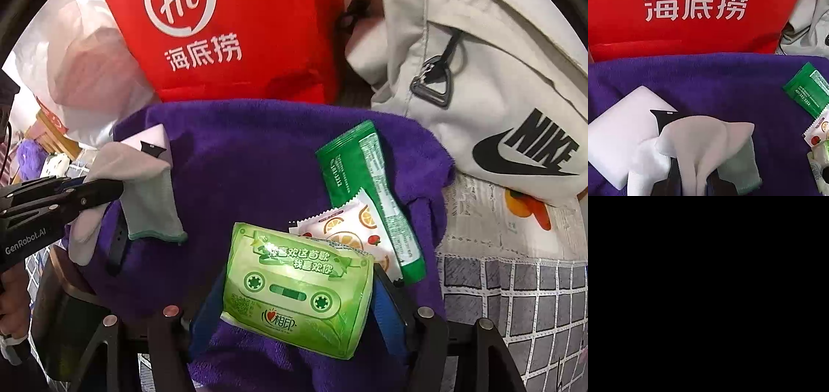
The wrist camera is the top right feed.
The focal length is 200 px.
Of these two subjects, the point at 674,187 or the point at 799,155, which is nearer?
the point at 674,187

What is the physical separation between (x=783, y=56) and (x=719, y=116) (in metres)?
0.115

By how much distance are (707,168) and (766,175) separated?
0.095 m

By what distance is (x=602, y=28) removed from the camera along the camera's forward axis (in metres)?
0.164

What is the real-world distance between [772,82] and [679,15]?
0.143 meters

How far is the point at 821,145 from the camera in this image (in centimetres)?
16.6

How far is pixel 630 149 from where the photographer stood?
0.131 m

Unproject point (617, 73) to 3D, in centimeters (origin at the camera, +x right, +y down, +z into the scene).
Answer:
(-9.1, -2.5, 18.4)

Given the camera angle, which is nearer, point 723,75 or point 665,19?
point 665,19

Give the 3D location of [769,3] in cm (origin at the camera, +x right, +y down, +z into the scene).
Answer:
(6.4, -9.8, 18.3)

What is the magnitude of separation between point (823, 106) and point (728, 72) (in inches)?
5.09

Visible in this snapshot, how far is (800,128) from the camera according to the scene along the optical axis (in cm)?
21.8

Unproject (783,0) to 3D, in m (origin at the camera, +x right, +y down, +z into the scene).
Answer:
(0.080, -0.104, 0.182)

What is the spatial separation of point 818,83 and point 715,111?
0.144 m

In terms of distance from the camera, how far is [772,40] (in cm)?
22.9

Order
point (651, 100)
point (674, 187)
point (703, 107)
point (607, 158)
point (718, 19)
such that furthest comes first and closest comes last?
point (703, 107) > point (718, 19) > point (651, 100) > point (607, 158) > point (674, 187)

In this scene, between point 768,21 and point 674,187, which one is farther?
point 768,21

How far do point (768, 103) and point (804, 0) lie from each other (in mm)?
156

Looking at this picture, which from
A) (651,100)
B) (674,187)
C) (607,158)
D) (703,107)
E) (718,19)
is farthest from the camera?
(703,107)

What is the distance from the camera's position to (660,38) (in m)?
0.192

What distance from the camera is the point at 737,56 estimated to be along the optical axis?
22.0cm

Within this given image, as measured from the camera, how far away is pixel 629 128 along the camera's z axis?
13.9 cm

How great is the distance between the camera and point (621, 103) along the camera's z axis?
153 mm
